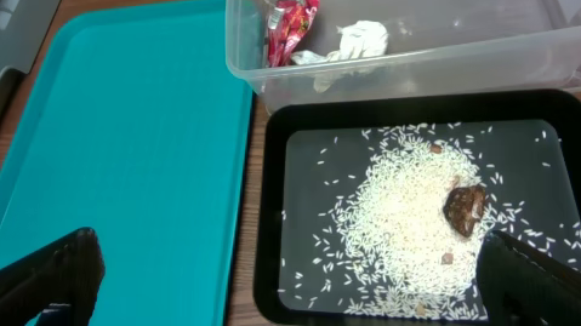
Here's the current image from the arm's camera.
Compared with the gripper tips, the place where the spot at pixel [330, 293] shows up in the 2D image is lower.
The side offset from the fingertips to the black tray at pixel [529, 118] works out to 0.22 m right.
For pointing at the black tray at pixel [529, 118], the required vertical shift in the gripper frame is down.
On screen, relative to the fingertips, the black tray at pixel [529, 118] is higher.
